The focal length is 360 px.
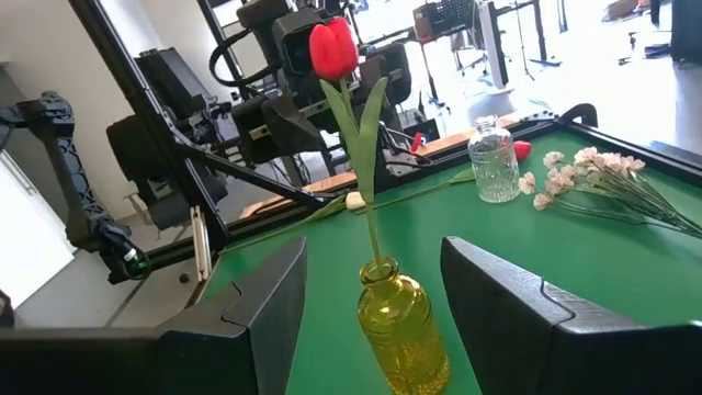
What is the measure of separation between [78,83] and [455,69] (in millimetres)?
3976

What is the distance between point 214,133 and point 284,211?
4.215ft

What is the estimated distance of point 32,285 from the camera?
11.129 ft

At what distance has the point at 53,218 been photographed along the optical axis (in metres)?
3.71

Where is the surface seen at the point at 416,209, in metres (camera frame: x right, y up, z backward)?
(0.115, -0.026, -0.614)

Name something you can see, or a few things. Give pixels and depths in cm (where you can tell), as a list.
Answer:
- yellow vase [403, 323]: 28.4 cm
- red tulip [331, 47]

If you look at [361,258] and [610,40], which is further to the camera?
[610,40]

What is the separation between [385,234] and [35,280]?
4.29 m

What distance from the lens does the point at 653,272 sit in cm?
34.2

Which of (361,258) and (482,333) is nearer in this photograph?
(482,333)

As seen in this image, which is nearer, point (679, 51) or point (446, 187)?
point (446, 187)

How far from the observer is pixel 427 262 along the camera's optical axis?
472 millimetres

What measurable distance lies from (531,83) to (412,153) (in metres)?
3.62

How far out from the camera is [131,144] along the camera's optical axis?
7.757ft

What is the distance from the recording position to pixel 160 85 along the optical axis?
12.430 ft

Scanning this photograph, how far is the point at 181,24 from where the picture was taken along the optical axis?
4.20 metres

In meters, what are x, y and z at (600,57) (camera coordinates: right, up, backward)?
(2.593, 1.404, -3.632)

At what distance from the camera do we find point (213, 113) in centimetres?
188.2
